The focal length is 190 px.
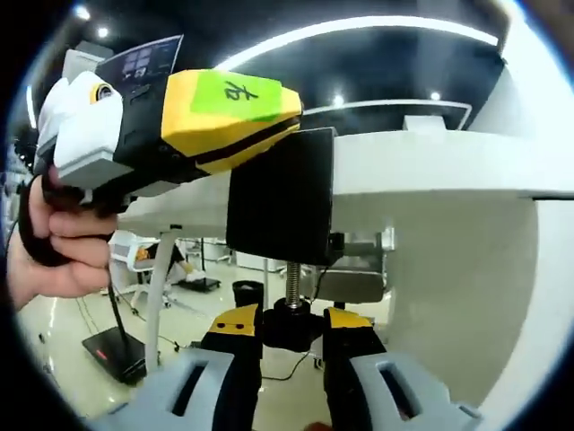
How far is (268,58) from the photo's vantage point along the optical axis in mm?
1942

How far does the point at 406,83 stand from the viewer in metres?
2.013

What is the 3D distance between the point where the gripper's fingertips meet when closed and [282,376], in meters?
0.894

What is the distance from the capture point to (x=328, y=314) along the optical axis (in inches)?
3.72

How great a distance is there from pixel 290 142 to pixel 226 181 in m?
0.041

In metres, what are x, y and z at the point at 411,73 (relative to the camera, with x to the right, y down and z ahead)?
(1.693, -2.107, 1.781)

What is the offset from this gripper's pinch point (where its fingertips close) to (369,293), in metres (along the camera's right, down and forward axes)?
(0.372, 0.340, 0.744)

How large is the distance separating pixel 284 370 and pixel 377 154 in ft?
3.389

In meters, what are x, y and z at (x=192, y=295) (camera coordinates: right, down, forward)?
(-1.085, 0.830, 1.649)

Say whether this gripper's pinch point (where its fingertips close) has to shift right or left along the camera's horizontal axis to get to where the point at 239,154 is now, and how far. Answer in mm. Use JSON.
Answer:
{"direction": "left", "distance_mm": 34}

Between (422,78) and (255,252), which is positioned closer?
(255,252)

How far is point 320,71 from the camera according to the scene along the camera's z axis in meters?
2.164

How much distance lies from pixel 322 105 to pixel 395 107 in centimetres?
133.4

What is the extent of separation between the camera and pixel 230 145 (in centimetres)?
6.1

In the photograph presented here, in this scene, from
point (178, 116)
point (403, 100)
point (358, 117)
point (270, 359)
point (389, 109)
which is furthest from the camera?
point (358, 117)

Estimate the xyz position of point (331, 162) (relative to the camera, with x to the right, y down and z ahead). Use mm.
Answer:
(13, -20, 67)

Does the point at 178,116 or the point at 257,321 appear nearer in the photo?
the point at 178,116

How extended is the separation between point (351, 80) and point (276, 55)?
1184 millimetres

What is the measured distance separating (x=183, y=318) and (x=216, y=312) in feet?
0.990

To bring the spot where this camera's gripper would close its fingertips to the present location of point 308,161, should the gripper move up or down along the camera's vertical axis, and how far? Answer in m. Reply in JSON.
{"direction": "up", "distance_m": 0.077}

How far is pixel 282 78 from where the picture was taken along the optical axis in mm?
2355

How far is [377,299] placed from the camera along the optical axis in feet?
2.657

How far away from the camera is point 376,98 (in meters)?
2.563

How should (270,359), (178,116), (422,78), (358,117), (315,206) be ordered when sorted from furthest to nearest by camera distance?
(358,117)
(422,78)
(270,359)
(315,206)
(178,116)

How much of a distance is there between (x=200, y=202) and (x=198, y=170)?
0.117 feet

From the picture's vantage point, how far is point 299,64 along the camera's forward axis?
6.714 ft

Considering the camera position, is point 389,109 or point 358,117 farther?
point 358,117
